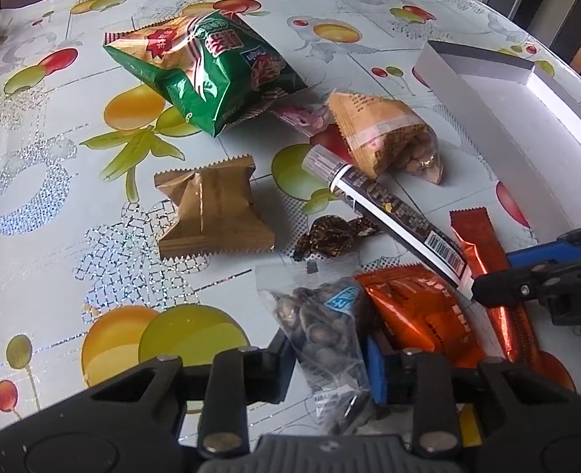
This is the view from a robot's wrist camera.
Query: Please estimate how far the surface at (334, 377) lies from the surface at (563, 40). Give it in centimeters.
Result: 388.2
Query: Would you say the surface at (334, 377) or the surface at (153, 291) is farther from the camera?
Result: surface at (153, 291)
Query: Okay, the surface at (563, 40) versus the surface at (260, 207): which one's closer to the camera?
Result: surface at (260, 207)
